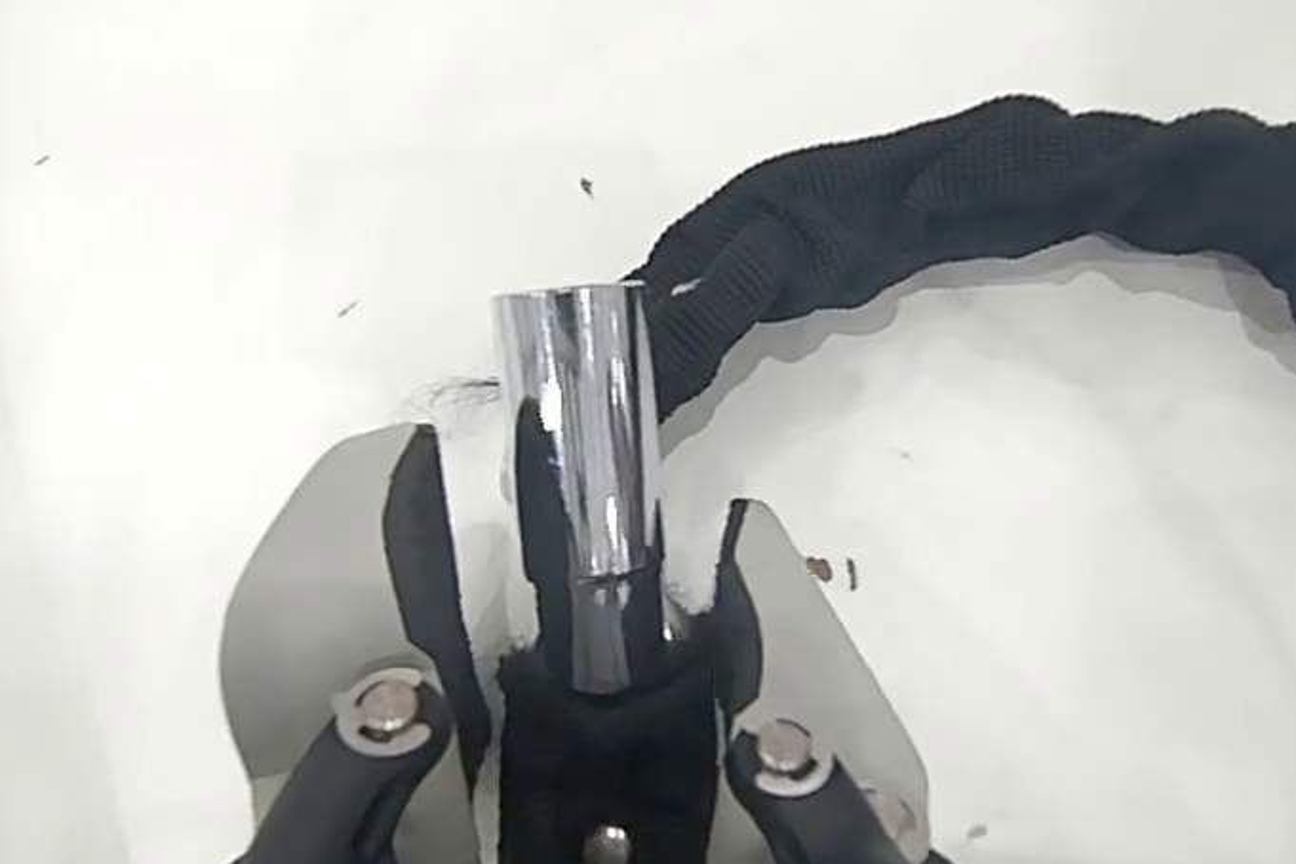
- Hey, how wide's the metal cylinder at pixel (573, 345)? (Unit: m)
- About 0.017 m across.
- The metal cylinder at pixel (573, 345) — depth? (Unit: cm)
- Somewhere near 10.8 cm.
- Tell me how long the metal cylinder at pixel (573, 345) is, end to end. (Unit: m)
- Roughly 0.048 m at its longest.
